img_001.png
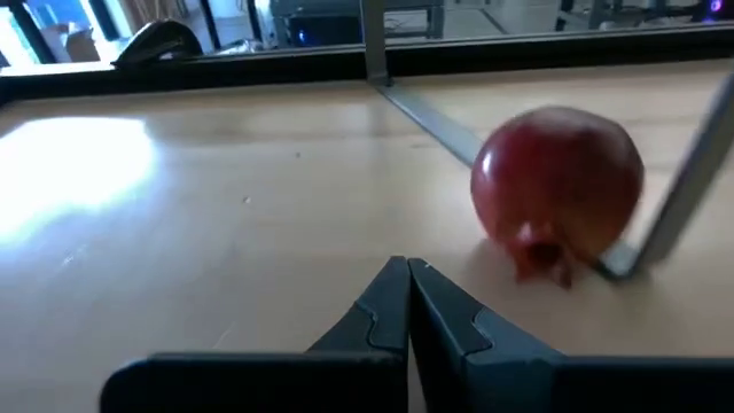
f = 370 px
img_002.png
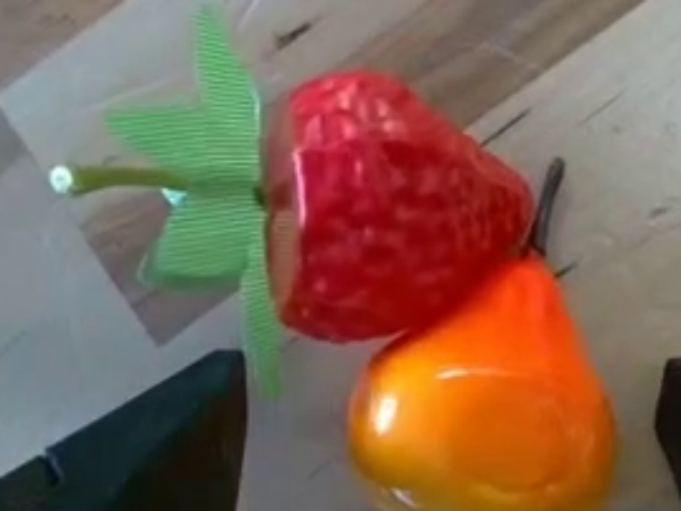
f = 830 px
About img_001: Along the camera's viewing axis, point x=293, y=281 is 150 mm out.
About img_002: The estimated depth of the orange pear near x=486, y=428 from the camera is 83 mm.
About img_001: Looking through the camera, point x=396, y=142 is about 235 mm away.
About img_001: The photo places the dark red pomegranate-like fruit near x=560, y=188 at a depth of 122 mm.
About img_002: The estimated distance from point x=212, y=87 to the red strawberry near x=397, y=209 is 41 mm.
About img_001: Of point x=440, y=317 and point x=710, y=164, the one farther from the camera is point x=710, y=164.
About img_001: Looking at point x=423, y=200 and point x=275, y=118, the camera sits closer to point x=423, y=200.
